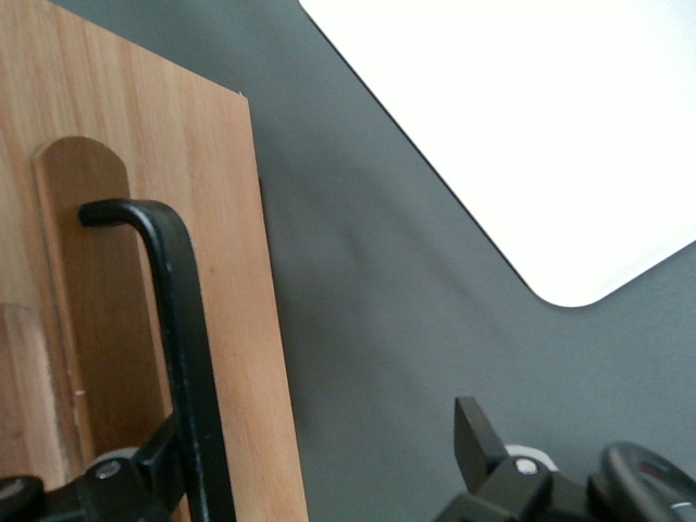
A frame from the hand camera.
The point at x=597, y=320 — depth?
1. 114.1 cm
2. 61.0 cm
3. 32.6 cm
3
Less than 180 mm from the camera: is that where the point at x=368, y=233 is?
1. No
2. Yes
1
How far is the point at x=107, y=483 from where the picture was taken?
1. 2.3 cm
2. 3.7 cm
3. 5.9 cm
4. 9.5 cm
4
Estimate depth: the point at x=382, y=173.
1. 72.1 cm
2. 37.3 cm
2
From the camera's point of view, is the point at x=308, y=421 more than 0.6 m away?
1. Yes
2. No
2
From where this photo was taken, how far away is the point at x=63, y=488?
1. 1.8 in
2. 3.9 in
2
